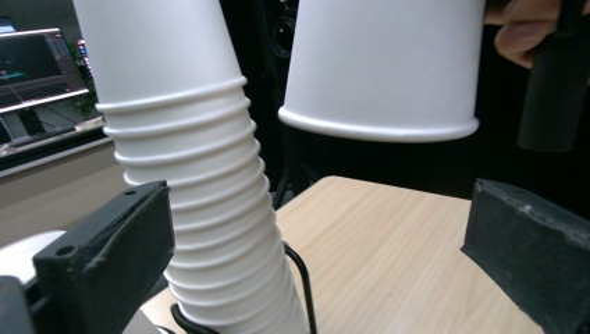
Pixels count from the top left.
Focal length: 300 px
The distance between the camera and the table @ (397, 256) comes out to 15.6 inches.
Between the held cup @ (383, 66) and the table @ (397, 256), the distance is 13.2 inches.
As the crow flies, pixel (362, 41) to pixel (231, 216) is 4.5 inches.
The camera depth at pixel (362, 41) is 4.6 inches.
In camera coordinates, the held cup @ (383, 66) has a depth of 4.7 inches.
